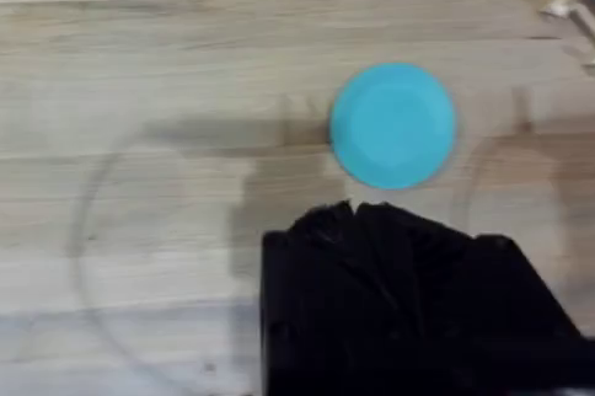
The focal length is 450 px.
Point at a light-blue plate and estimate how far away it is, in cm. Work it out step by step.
Location: (394, 122)
Edge pixels: (387, 64), (399, 188)
Span in pixels = sqrt((399 - 387)**2 + (188 - 64)**2) = 125 px
True span ~ 11.5 cm
Depth = focal length * true span / span in pixels = 450 * 11.5 / 125 = 41.4 cm
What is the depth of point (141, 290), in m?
0.41
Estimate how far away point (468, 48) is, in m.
0.42
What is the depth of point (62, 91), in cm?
40.4
